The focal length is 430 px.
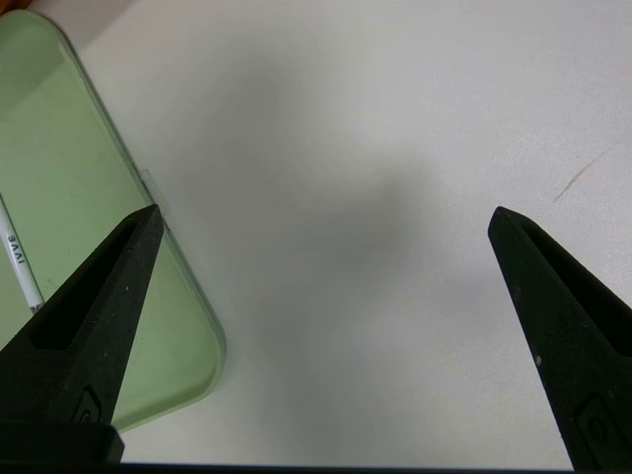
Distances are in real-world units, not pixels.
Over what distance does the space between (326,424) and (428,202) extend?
5.53 inches

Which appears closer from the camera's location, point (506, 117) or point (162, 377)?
point (506, 117)

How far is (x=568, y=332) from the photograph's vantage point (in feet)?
0.27

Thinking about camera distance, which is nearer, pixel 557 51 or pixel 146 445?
pixel 557 51

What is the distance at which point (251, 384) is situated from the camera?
0.26 meters

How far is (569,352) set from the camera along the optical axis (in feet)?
0.27

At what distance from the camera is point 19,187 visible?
0.919ft

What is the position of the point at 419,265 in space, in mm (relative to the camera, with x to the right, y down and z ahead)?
(53, 15, 225)

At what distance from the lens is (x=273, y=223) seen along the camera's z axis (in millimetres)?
241

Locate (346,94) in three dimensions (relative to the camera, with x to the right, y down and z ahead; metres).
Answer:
(0.015, -0.073, 0.222)

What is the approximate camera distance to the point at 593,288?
86 mm

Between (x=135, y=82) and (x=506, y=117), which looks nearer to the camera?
(x=506, y=117)

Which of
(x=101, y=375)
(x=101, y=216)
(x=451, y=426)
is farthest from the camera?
(x=101, y=216)

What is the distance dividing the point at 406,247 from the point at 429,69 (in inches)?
3.48

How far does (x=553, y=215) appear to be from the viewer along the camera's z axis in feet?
0.68

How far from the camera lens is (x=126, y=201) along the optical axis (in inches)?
10.27

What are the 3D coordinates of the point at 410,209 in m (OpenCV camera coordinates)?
(0.048, -0.014, 0.222)

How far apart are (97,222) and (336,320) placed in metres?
0.17

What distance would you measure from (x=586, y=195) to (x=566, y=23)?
0.08m

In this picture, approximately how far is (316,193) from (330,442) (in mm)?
146

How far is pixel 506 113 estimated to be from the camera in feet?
0.67

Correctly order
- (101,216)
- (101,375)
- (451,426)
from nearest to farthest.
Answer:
(101,375) < (451,426) < (101,216)

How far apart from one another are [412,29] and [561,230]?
0.390 ft
